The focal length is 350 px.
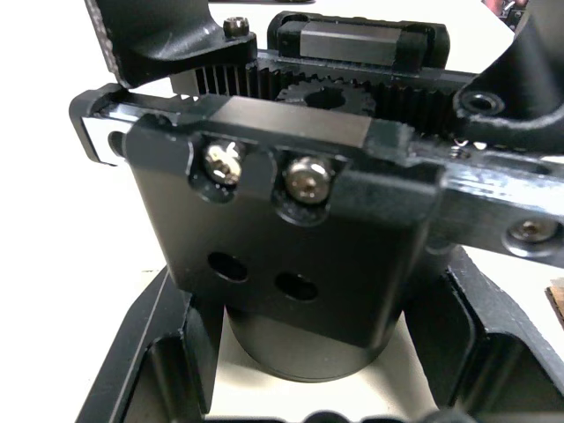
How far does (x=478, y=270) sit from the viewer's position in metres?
0.07

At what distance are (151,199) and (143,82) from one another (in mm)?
22

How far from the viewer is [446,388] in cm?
6.5

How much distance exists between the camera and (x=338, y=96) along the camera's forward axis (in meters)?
0.06

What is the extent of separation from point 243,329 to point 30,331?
0.06 metres

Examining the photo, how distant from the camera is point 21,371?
0.08 meters

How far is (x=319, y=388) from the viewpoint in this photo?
0.08 metres

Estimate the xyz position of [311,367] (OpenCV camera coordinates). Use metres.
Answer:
(0.006, 0.034, 0.073)

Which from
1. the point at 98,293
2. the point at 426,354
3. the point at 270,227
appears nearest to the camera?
the point at 270,227

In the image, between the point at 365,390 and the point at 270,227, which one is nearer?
the point at 270,227

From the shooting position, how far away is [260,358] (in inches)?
3.07

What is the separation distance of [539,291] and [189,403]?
3.85 inches

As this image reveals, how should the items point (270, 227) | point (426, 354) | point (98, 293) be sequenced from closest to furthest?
point (270, 227), point (426, 354), point (98, 293)

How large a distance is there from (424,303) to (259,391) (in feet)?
0.14

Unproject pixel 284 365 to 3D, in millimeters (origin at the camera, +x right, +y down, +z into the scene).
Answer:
(1, 34, 75)

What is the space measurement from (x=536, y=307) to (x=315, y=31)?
9.3 centimetres

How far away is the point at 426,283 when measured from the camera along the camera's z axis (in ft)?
0.21

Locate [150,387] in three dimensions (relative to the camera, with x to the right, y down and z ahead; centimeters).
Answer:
(-2.2, 3.0, 5.7)

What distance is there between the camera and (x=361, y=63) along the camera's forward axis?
2.52 inches

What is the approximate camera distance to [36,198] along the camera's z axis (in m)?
0.13

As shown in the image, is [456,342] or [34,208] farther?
[34,208]

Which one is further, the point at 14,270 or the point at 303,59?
the point at 14,270
